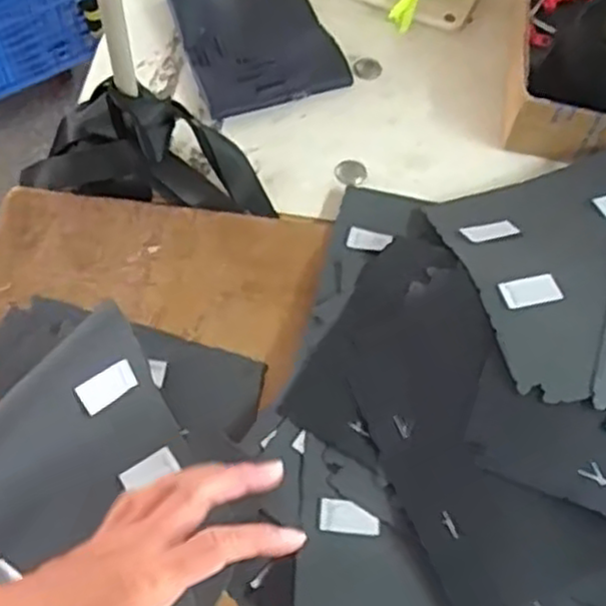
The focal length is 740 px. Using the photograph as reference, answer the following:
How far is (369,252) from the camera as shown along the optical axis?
0.55m

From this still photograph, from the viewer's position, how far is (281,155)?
620mm

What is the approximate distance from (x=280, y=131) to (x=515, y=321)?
0.27 metres

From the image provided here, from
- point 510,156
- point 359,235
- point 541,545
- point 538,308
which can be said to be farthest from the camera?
point 510,156

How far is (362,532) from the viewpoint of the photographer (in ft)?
1.49

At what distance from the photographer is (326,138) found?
2.053 ft

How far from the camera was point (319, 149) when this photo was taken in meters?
0.62

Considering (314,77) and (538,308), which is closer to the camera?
(538,308)

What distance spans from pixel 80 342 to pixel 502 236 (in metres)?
0.30

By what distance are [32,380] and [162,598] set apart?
18.3 cm

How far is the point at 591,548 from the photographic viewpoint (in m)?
0.43

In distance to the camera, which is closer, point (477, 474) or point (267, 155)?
point (477, 474)

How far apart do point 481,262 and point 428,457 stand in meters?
0.14

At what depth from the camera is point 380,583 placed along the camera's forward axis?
1.449ft

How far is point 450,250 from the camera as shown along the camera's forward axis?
53.7cm

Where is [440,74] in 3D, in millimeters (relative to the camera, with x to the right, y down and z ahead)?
(120, -201, 668)

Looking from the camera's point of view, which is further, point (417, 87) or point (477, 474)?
point (417, 87)

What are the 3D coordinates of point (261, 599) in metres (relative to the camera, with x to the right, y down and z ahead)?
(-0.025, 0.181, 0.444)

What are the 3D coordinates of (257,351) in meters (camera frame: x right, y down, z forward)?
(-0.033, 0.035, 0.526)

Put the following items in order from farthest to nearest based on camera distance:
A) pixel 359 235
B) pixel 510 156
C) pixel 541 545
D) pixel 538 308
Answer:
1. pixel 510 156
2. pixel 359 235
3. pixel 538 308
4. pixel 541 545

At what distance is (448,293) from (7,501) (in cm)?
31.4

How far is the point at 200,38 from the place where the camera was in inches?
25.91

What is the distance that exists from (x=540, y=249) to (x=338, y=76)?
0.799ft
